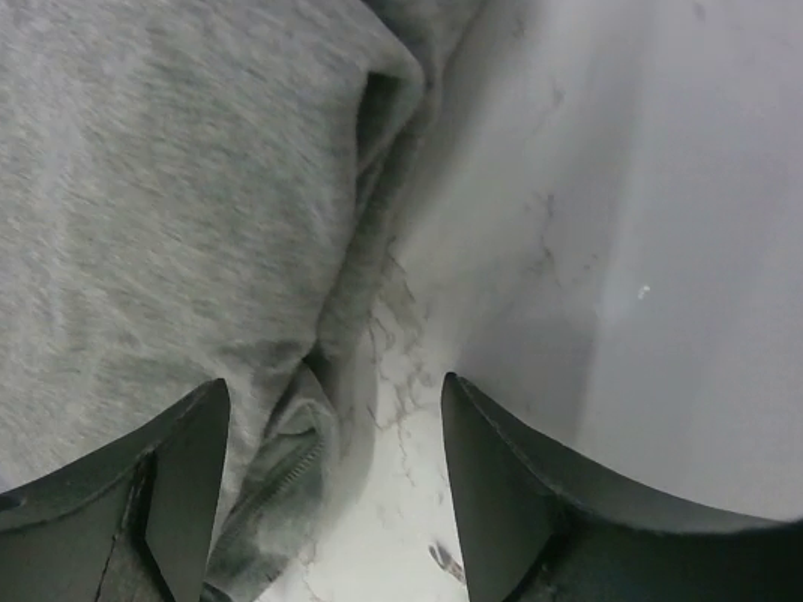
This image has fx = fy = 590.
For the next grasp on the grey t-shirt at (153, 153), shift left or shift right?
left
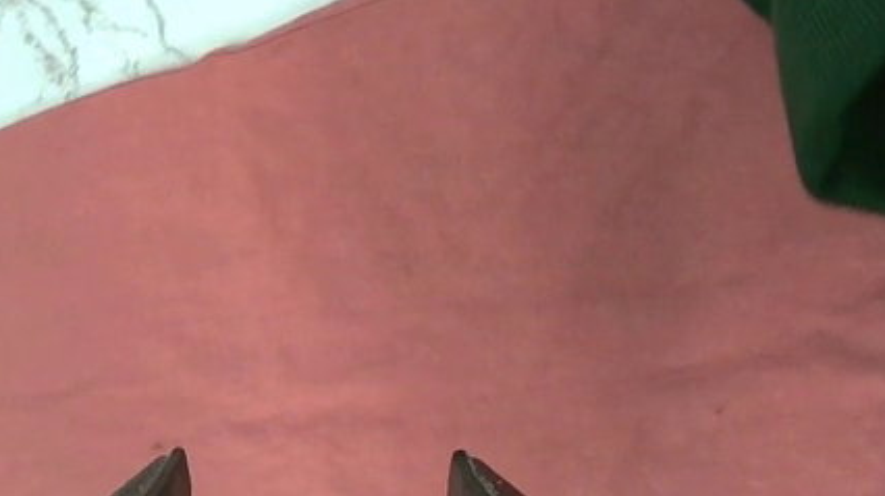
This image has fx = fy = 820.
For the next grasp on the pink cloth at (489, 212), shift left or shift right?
right
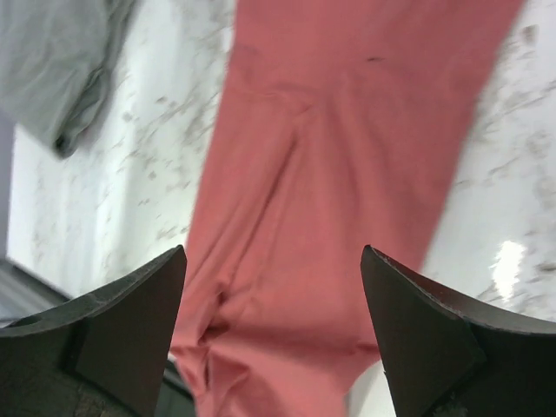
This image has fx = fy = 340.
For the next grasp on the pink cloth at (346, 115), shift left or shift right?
right
